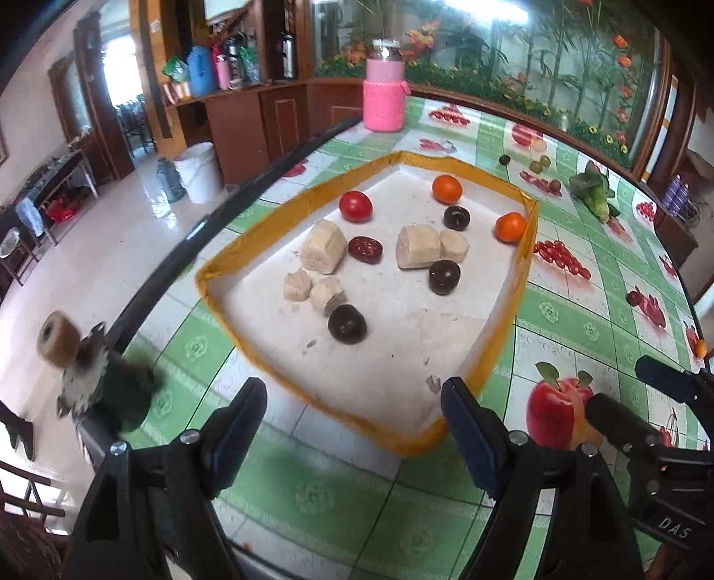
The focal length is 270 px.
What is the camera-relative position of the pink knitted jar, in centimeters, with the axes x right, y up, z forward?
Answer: (5.5, 37.1, 35.6)
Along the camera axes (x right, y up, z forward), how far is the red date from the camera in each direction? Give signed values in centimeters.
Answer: (1.1, 4.7, 22.0)
